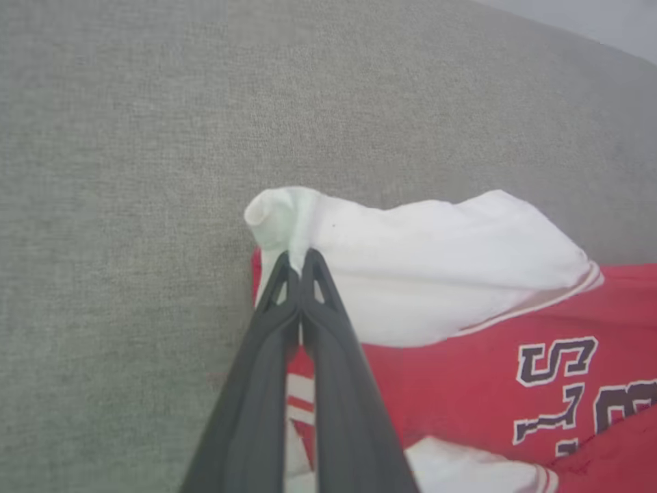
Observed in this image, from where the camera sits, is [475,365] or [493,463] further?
[475,365]

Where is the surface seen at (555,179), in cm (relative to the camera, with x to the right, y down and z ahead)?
(18.3, -5.5, 27.4)

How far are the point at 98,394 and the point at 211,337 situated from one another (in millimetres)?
48

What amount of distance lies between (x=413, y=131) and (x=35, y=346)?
244 millimetres

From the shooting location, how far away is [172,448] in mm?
136

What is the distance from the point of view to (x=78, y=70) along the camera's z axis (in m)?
0.17

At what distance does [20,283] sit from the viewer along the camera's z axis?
0.13 metres

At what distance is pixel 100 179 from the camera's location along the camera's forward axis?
0.16 meters

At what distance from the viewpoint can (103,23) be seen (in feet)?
0.63

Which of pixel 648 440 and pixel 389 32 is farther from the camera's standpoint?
pixel 389 32

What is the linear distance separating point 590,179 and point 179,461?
0.36 meters

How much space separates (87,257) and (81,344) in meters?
0.04

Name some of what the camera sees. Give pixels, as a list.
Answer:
- white sleeve (425,268)

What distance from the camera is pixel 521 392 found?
0.20 metres

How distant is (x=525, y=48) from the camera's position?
342mm

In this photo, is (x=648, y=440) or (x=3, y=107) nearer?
(x=3, y=107)

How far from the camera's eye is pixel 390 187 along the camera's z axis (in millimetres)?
216

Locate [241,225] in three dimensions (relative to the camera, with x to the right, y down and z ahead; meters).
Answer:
(-0.046, -0.011, 0.175)
